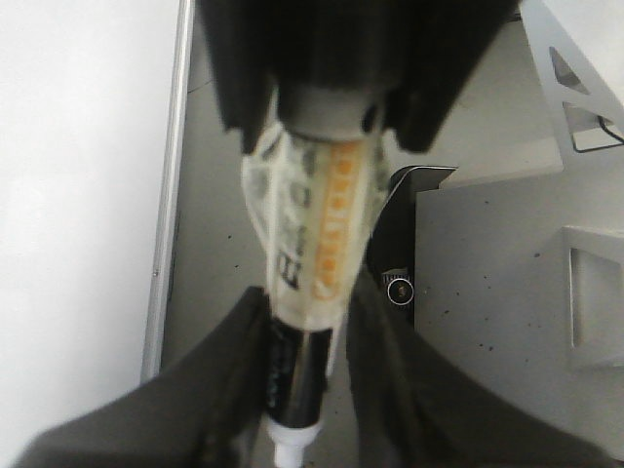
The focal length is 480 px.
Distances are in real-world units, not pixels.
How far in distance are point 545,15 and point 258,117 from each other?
394mm

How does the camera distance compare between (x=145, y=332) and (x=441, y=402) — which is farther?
(x=145, y=332)

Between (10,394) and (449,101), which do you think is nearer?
(449,101)

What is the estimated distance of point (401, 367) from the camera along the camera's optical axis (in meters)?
0.08

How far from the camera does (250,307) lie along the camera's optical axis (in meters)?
0.11

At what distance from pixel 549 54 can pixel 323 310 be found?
0.41 meters

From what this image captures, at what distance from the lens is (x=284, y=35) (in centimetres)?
6.3

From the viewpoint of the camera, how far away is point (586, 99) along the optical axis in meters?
0.44

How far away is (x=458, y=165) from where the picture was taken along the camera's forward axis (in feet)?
3.77

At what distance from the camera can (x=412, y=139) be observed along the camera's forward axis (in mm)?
75

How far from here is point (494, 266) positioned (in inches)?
25.76

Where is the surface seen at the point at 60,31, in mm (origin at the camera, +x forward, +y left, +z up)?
(335, 175, 125)

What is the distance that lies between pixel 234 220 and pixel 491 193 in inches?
24.67

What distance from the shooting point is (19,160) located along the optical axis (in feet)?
1.01

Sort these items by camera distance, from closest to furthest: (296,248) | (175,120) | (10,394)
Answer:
(296,248), (10,394), (175,120)

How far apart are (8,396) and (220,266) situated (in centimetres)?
81.1

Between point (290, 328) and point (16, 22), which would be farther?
point (16, 22)

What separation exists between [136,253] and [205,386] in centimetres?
33.9

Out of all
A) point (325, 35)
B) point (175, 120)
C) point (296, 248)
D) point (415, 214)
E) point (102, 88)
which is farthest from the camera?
point (415, 214)

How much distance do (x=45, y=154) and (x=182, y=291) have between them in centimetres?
81.3

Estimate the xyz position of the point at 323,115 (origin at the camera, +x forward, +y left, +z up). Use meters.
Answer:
(0.073, -0.002, 0.015)

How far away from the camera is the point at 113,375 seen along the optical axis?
0.36 m

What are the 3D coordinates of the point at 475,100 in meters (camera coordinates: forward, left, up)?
(1.177, -0.398, 0.273)
